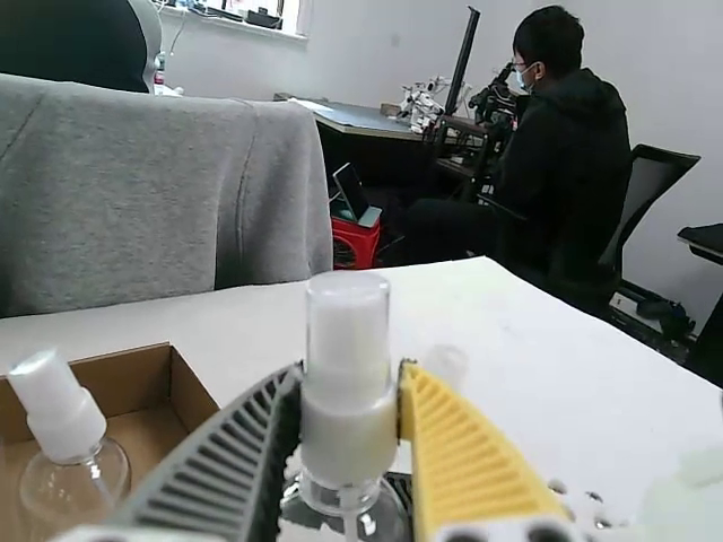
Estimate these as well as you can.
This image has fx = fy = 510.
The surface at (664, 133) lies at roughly 241cm from the camera.
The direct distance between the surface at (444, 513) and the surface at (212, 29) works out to 309cm.
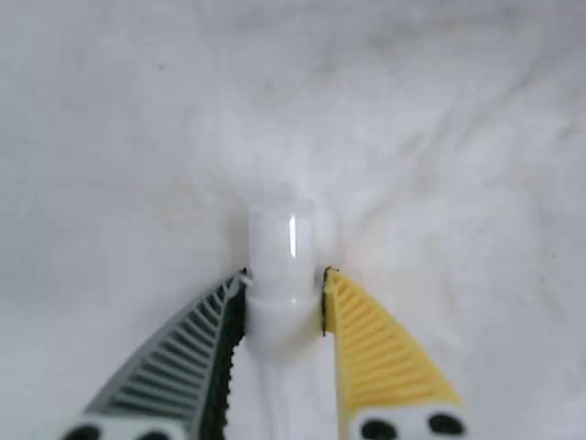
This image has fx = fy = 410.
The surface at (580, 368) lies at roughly 14cm from the camera.
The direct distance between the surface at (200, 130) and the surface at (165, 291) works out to 5cm.
